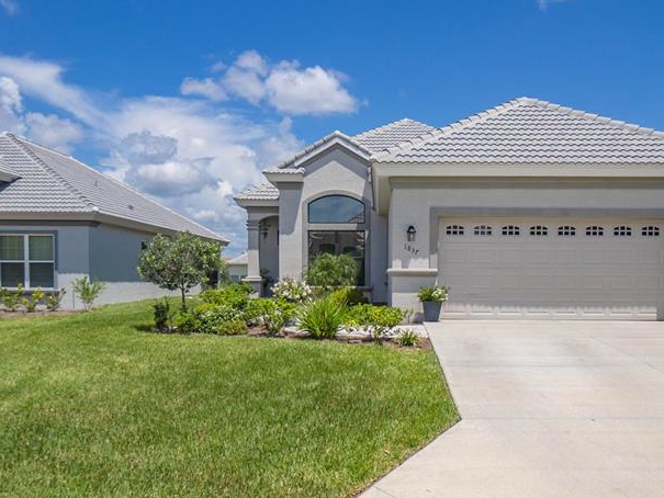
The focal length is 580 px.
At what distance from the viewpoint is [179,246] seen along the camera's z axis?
42.1 ft

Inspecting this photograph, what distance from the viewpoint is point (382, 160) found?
1354cm

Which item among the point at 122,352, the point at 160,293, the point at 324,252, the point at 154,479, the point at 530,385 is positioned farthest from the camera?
the point at 160,293

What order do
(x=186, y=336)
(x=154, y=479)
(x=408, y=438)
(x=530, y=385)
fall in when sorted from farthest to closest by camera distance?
(x=186, y=336) > (x=530, y=385) > (x=408, y=438) > (x=154, y=479)

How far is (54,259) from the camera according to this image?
65.3ft

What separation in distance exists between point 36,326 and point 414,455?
1169 cm

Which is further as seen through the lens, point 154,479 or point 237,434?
point 237,434

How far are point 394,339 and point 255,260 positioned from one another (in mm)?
12178

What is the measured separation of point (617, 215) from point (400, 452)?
10.5 m

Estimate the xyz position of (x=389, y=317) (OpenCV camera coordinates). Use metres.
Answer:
(1.11, 1.33, 11.01)

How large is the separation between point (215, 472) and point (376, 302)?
13832 mm

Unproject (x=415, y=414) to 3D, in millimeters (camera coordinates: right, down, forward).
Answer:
(902, 1784, 6064)

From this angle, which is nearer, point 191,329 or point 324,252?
point 191,329

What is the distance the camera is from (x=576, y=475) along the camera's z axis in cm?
449

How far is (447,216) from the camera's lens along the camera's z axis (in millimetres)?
13686

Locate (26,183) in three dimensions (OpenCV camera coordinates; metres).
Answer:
(-10.35, -2.15, 21.09)

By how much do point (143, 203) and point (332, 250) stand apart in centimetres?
1446

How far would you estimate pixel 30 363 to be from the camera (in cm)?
924

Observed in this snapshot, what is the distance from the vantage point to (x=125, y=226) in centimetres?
2308

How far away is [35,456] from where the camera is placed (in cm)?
510

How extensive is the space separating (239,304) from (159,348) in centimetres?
271

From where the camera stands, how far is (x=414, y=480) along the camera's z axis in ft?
14.7

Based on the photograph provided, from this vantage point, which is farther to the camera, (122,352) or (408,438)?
(122,352)
